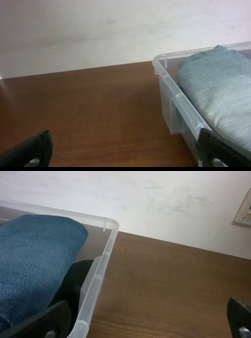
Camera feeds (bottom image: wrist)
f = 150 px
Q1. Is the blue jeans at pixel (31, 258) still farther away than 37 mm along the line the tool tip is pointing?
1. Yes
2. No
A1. 1

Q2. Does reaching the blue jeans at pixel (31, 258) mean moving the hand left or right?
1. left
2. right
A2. 1

